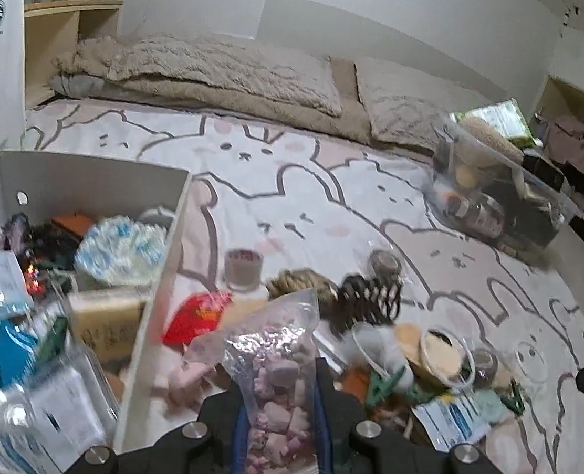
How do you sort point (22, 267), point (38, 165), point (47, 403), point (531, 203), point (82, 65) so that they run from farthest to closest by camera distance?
point (82, 65), point (531, 203), point (38, 165), point (22, 267), point (47, 403)

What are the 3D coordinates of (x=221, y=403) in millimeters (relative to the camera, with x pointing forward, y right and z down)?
(87, -21, 50)

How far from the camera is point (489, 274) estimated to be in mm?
546

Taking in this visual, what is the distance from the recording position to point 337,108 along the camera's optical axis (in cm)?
88.2

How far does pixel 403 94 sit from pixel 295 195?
2.220 feet

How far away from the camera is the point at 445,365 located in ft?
0.925

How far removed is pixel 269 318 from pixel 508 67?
1.707 meters

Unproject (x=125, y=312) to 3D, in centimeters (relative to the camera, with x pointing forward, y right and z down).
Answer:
(21.3, -12.4, 5.3)

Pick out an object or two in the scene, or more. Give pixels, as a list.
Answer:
- white box [156,263]
- clear plastic bin [502,200]

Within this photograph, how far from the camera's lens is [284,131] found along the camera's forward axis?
0.757 m

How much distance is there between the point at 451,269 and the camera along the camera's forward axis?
1.702ft

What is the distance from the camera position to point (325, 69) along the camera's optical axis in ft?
3.294

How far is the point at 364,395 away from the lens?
0.845ft

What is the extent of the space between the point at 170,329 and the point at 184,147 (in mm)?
426

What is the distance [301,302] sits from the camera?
143 millimetres

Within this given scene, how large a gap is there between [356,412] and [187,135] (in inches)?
26.51

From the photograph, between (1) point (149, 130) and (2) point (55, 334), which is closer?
(2) point (55, 334)

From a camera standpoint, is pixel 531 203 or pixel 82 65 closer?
pixel 531 203
